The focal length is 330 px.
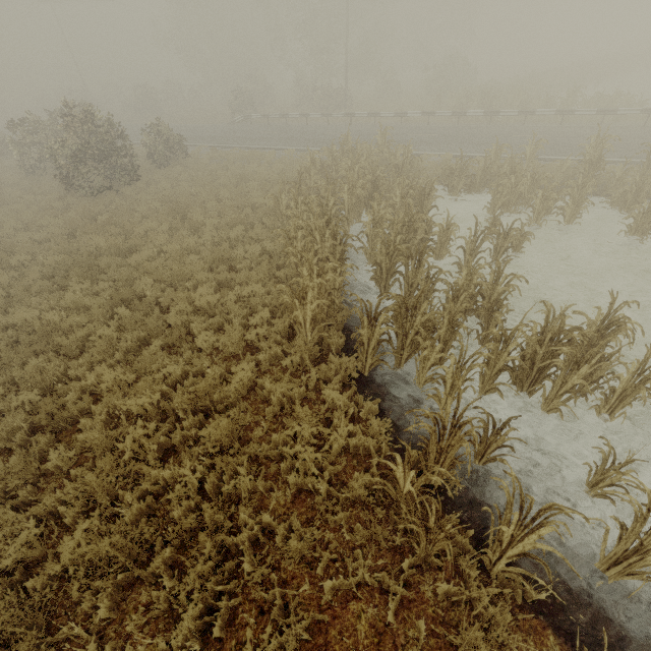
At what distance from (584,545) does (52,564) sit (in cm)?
675

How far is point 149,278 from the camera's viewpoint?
892 cm

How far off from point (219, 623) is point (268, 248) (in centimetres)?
827

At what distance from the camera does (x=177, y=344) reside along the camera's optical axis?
6.88m

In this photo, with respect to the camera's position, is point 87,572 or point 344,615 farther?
point 87,572

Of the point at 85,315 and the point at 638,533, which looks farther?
the point at 85,315

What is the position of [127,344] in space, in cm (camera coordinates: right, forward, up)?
(-434, 715, -41)

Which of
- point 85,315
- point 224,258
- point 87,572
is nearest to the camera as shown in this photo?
point 87,572

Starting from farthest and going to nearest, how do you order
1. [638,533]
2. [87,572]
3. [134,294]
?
[134,294] > [87,572] > [638,533]

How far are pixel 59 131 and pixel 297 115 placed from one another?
16586 millimetres

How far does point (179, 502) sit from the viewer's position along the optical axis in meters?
4.63

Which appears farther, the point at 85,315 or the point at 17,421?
the point at 85,315

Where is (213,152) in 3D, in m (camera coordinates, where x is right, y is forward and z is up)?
(-7.09, 20.53, 10.94)

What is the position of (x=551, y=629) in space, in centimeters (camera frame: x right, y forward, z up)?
(243, 350, -326)

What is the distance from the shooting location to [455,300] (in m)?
6.49

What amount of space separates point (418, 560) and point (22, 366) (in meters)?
8.48

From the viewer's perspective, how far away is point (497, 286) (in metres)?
6.72

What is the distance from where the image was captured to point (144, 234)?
40.9 feet

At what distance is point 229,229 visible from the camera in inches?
434

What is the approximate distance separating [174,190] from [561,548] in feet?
58.5

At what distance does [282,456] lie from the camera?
203 inches

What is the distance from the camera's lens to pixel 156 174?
17.5 metres
